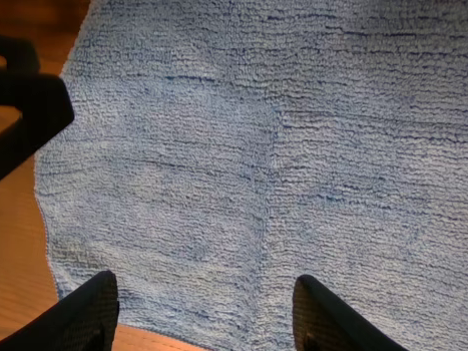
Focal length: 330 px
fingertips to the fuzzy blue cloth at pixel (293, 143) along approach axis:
9.3 centimeters
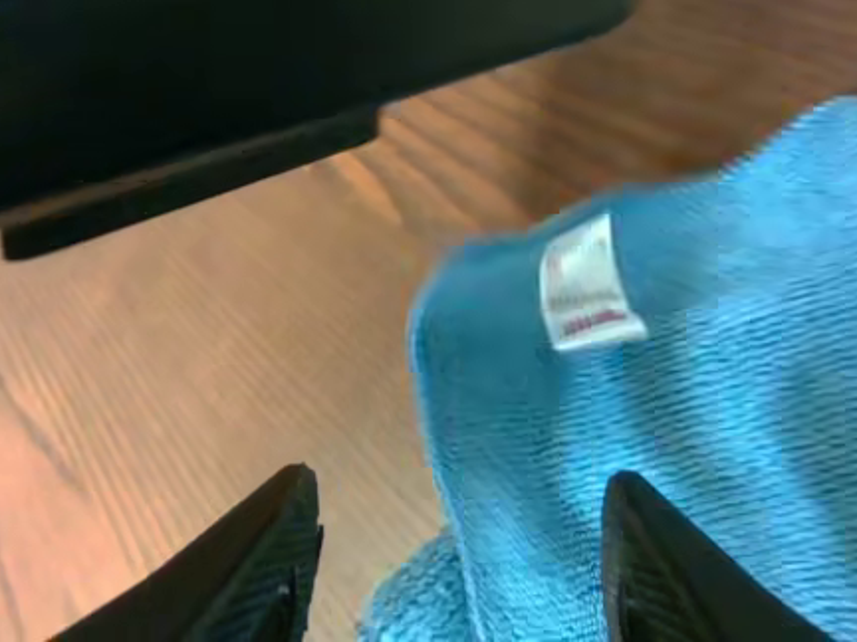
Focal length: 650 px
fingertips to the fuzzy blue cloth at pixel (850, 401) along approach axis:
5.5 centimeters
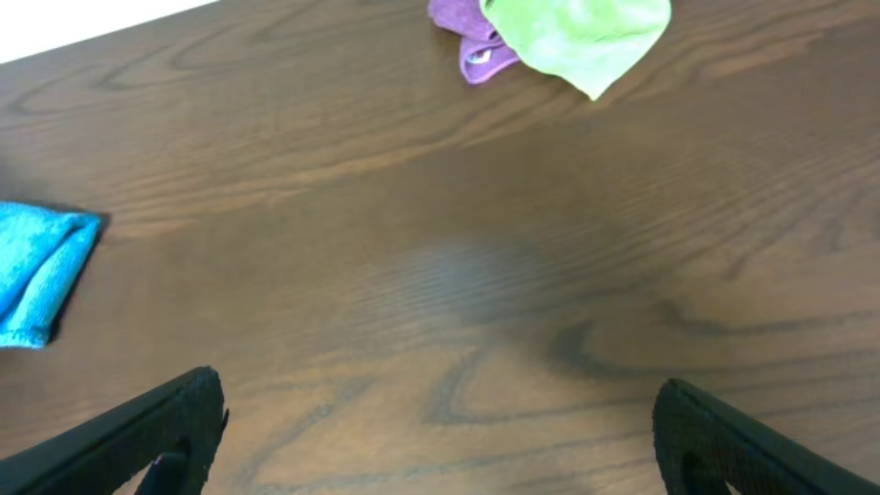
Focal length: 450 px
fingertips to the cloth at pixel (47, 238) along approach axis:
27.4 centimeters
